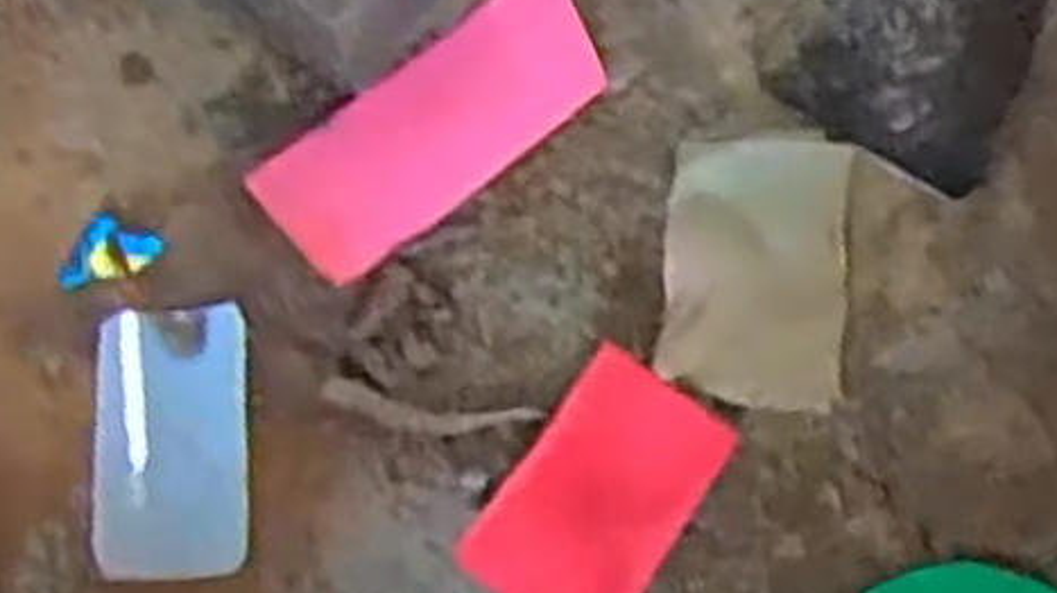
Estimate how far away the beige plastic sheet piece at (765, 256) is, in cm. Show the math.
Edges: (753, 135), (753, 410)
Actual size: about 7.8 cm
Size in the image = 410 - 135 = 275 px
Focal length: about 1700 px
Depth = focal length * actual size / size in the image = 1700 * 7.8 / 275 = 48.2 cm
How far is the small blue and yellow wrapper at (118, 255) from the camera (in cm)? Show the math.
Edges: (58, 271), (166, 244)
Actual size: about 3.3 cm
Size in the image = sqrt((166 - 58)^2 + (271 - 244)^2) = 111 px
Depth = focal length * actual size / size in the image = 1700 * 3.3 / 111 = 50.5 cm
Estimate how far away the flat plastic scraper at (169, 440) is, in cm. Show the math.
Edges: (171, 310), (169, 581)
Actual size: about 7.6 cm
Size in the image = sqrt((171 - 169)^2 + (581 - 310)^2) = 271 px
Depth = focal length * actual size / size in the image = 1700 * 7.6 / 271 = 47.7 cm
